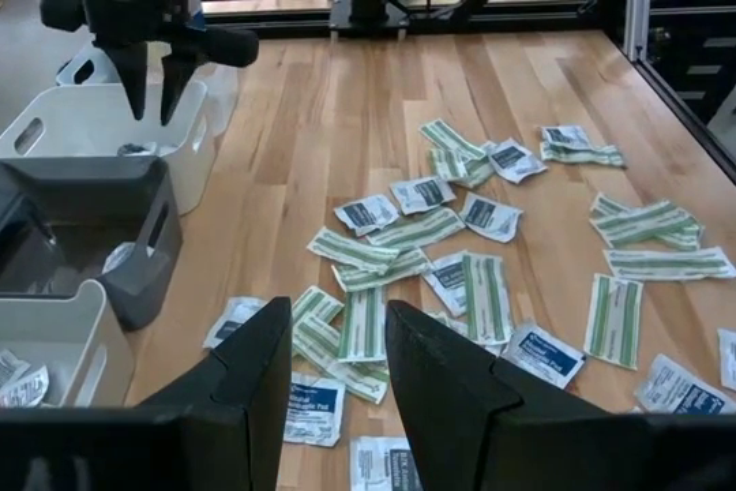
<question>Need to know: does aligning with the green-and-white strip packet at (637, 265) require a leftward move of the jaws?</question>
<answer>No</answer>
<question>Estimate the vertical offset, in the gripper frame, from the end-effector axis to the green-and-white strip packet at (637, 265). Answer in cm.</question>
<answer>The TCP, moving up or down in the tool frame to center on the green-and-white strip packet at (637, 265), needs to go 8.5 centimeters down.</answer>
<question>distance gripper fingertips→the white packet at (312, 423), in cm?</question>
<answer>The fingertips are 21.7 centimeters from the white packet at (312, 423).</answer>
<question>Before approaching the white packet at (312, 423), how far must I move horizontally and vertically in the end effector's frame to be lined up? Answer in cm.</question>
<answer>To line the gripper up with the white packet at (312, 423) in its own frame, it should move 0.6 centimeters left and 16.0 centimeters down.</answer>
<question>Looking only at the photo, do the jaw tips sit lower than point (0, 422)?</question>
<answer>No.</answer>
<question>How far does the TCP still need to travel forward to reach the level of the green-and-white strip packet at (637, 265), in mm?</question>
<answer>Something like 250 millimeters.</answer>
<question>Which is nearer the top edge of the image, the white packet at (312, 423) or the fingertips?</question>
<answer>The fingertips are closer to the top edge than the white packet at (312, 423).</answer>
